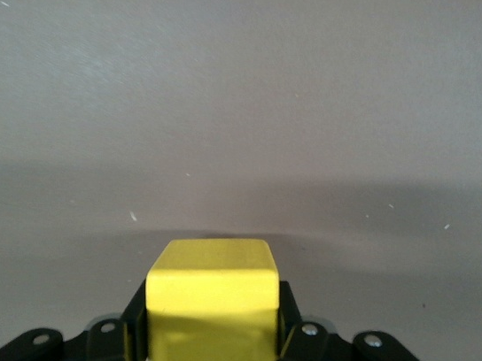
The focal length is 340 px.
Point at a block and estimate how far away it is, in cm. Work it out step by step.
Pixel: (213, 288)
Endpoints: (147, 312), (276, 312)
Size in the image = 276 − 147 = 129 px
Actual size ≈ 4.9 cm
Depth = focal length × actual size ÷ size in the image = 340 × 4.9 ÷ 129 = 12.9 cm
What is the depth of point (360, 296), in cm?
21.4
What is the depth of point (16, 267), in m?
0.218
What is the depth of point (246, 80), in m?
0.196
